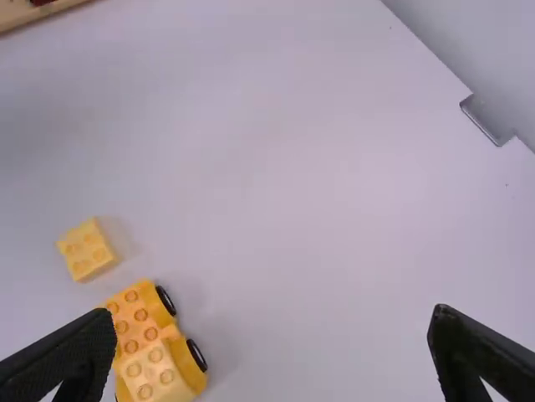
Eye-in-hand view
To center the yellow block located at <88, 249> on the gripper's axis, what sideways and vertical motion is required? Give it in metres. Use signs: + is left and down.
[+0.145, +0.072]

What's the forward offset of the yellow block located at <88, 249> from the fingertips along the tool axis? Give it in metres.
0.146

